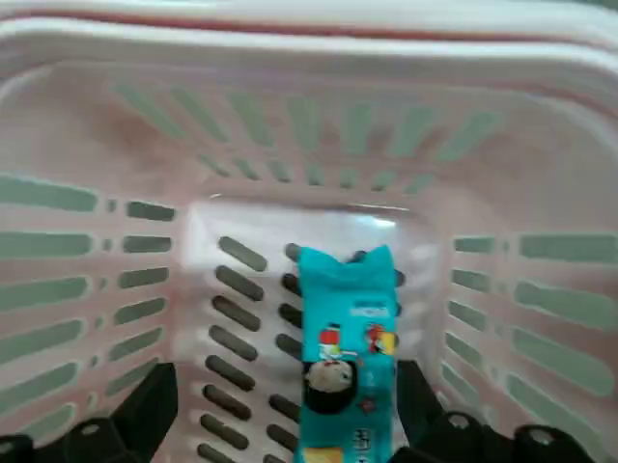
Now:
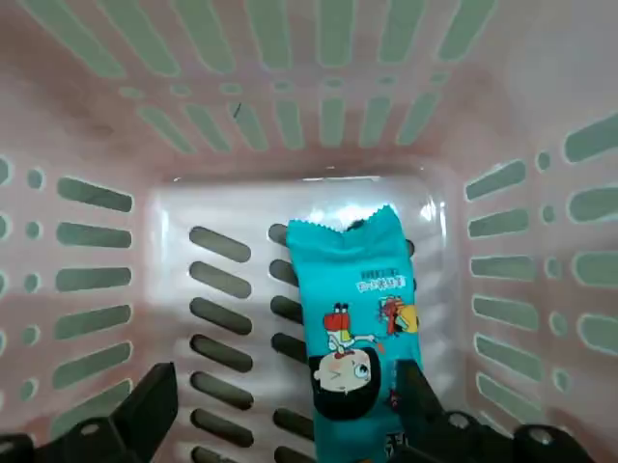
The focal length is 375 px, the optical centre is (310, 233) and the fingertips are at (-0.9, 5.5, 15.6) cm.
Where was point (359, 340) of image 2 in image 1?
[345, 354]
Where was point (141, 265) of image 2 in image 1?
[176, 264]
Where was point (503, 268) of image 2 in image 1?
[468, 316]
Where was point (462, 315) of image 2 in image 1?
[434, 343]
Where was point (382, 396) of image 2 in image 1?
[356, 400]
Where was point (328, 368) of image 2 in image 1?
[317, 373]
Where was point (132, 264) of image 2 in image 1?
[170, 264]
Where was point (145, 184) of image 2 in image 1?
[187, 200]
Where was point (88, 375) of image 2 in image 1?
[131, 352]
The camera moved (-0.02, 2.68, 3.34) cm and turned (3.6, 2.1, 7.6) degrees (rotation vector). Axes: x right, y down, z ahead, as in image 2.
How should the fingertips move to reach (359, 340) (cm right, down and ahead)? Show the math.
Same point in image 1: (345, 354)
Lens distortion: small
Corrected for the turn = (345, 354) rotated by (-3.6, -2.1, -7.6) degrees = (349, 375)
Shift in y = 375 − 340 = 35 px
Pixels from centre = 375 − 233 = 142 px
Depth = (focal length × move down − pixels from centre × move ahead) / shift = (375 × 2.68 − 142 × 3.34) / 35 = (1005 − 474.28) / 35 = 530.72 / 35 = 15.2 cm
Right of the camera = (x − centre x) × depth / focal length = (359 − 310) × 15.2 / 375 = 2.0 cm
Down from the camera = (y − centre y) × depth / focal length = (340 − 233) × 15.2 / 375 = 4.3 cm
From the fingertips = (right, down, depth) − fingertips = (2.0, 4.3, 15.2) − (-0.9, 5.5, 15.6) = (2.9, -1.2, -0.4) cm
Is that point where the fingertips would close? maybe
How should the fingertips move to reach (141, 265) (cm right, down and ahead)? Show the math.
Same point in image 1: (176, 264)
Lens distortion: small
Corrected for the turn = (176, 264) rotated by (-3.6, -2.1, -7.6) degrees = (166, 307)
Shift in y = 307 − 265 = 42 px
Pixels from centre = 307 − 233 = 74 px
Depth = (focal length × move down − pixels from centre × move ahead) / shift = (375 × 2.68 − 74 × 3.34) / 42 = (1005 − 247.16) / 42 = 757.84 / 42 = 18.0 cm
Right of the camera = (x − centre x) × depth / focal length = (141 − 310) × 18.0 / 375 = -8.1 cm
Down from the camera = (y − centre y) × depth / focal length = (265 − 233) × 18.0 / 375 = 1.5 cm
From the fingertips = (right, down, depth) − fingertips = (-8.1, 1.5, 18.0) − (-0.9, 5.5, 15.6) = (-7.2, -4.0, 2.4) cm
Is that point where the fingertips would close? no
